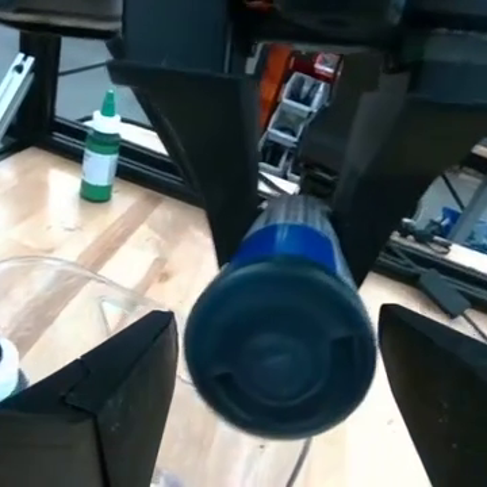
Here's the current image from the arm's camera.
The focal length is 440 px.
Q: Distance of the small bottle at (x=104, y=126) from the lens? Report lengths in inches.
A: Approx. 17.6in
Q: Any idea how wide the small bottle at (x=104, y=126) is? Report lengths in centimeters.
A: Approx. 3.3cm
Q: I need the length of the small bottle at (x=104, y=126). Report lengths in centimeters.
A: Approx. 11.7cm
